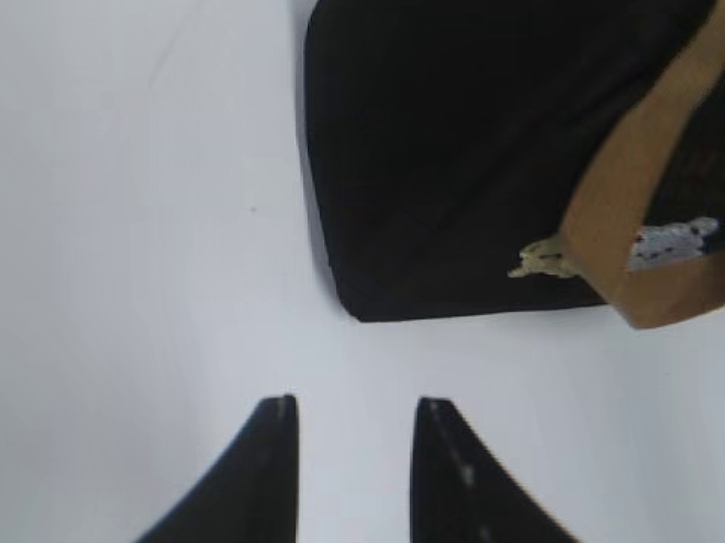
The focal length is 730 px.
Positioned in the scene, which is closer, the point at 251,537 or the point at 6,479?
the point at 251,537

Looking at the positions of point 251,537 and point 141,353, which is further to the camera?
point 141,353

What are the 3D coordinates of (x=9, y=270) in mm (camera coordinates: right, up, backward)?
(-136, 0, -282)

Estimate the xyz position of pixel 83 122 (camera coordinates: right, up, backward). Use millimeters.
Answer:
(-114, 61, -300)

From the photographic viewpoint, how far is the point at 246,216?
1.004ft

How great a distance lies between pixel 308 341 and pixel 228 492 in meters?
0.21

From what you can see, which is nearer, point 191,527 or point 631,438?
point 191,527

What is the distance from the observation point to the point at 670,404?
1.071 ft

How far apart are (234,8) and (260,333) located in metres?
0.15

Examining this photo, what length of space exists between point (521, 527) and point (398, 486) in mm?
220

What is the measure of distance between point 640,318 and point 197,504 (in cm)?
21.7

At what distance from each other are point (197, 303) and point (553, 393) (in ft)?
0.50

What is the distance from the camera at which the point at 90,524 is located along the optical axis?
26.9cm

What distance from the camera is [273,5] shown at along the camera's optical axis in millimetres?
334

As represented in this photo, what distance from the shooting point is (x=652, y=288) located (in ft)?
0.86

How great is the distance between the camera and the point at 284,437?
10.1 centimetres

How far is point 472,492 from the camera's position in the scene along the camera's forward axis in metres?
0.09

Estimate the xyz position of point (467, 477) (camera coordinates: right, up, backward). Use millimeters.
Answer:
(13, -25, -92)

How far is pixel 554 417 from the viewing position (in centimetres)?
31.3

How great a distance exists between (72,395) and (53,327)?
2.7cm

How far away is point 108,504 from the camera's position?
272 millimetres
